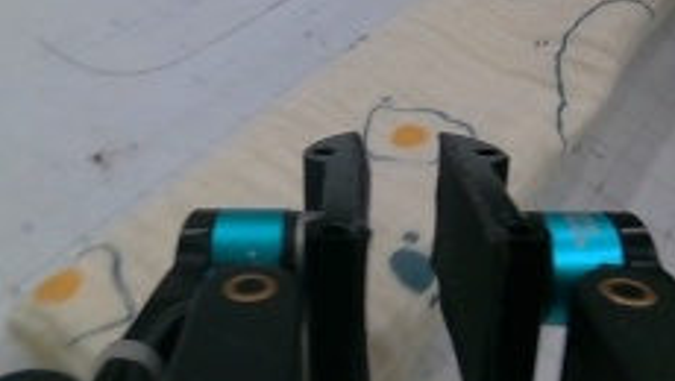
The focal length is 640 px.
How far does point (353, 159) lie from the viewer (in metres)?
0.097

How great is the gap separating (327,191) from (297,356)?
1.20 inches

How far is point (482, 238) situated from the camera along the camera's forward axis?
0.272ft

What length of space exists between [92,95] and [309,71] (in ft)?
0.226

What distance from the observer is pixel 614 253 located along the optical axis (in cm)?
7.9

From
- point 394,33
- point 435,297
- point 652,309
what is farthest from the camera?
point 394,33

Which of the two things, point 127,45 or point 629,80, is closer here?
point 127,45

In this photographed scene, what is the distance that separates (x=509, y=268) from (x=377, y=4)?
181mm

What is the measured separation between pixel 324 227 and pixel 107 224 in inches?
4.17

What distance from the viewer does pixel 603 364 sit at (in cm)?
6.5

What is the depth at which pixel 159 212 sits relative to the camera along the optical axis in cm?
14.6

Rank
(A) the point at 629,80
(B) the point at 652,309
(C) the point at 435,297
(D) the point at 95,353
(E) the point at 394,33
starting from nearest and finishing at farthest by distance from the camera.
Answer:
(B) the point at 652,309
(D) the point at 95,353
(C) the point at 435,297
(E) the point at 394,33
(A) the point at 629,80

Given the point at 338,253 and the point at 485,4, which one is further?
the point at 485,4

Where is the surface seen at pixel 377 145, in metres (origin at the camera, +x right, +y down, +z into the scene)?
(0.011, -0.012, 0.171)

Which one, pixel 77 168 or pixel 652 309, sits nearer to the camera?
pixel 652 309

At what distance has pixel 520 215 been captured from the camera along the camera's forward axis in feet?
0.271

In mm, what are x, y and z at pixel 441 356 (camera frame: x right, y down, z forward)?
(26, 41, 160)

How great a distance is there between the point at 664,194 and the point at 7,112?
0.203 meters

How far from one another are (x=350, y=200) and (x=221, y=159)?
3.39 inches

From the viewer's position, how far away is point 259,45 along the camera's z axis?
0.216m

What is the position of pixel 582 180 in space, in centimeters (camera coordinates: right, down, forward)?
(7.8, -0.3, 20.2)

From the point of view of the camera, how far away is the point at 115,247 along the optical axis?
0.132m

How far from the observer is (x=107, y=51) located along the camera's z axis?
0.205m
